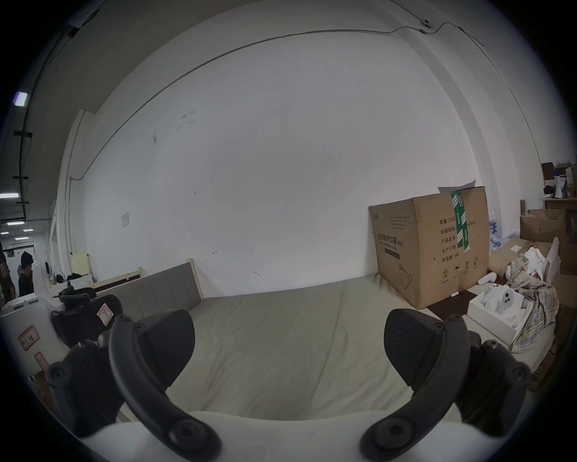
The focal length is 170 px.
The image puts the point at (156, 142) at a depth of 1.401 m.
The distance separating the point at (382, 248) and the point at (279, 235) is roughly 0.734 m.
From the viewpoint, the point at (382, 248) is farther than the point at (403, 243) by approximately 0.326 m.
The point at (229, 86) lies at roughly 1.241 m from the camera.
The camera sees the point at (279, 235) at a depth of 1.265 m.
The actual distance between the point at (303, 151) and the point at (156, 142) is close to 1.691 m.
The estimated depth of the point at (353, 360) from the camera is 0.438 m.
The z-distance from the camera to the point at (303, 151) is 1.199 m.
